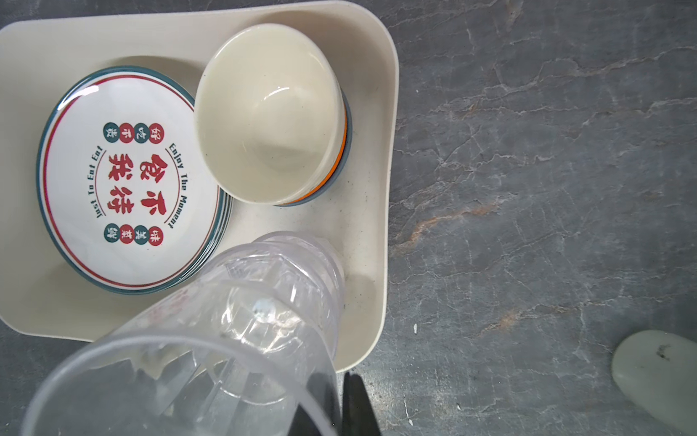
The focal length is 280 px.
Could you estimate how far point (555, 392) is from the camera?
Approx. 26.8 centimeters

the depth at point (384, 341)?
Approx. 28.1 centimeters

How do point (1, 369) and point (629, 202) compare, which is closer to the camera?
Point (629, 202)

i need the depth for point (589, 422)
Approx. 26.6 centimeters

Find the distance between point (502, 377) and point (589, 422).
Approx. 8.2 centimeters

What's the distance to point (502, 377) from the camera position?
Approx. 27.2 centimeters

What depth does the camera see point (191, 194) at?
Approx. 26.6 centimeters

